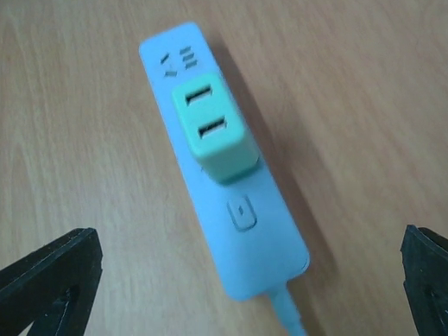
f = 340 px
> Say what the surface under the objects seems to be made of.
Wood or wood-effect laminate.
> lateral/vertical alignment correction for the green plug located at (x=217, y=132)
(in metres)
left 0.014 / up 0.008
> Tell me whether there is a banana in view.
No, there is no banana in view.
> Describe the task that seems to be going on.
The gripper seems to be plugging a charger into a power strip or unplugging it.
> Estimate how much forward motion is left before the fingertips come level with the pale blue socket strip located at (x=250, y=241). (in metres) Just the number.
0.053
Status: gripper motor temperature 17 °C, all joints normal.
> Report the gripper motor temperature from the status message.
17 °C
